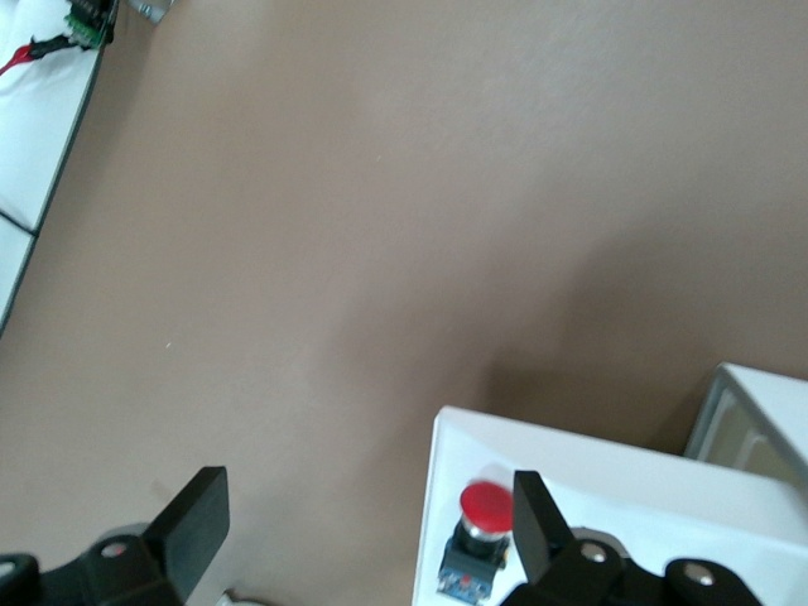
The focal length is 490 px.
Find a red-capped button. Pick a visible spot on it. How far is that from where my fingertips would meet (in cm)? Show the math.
Where the fingertips would meet: at (375, 482), depth ≈ 16.4 cm
Red-capped button: at (486, 504), depth ≈ 31.1 cm
Forward = object depth - fingertip depth = 31.1 - 16.4 = 14.7 cm
Right of the fingertips ≈ 6.1 cm
Down from the fingertips ≈ 6.7 cm
Total distance = √(forward² + right² + down²) = √(14.7² + 6.1² + 6.7²) = 17.3 cm
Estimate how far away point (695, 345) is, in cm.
40.0
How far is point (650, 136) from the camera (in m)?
0.36
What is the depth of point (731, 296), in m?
0.38
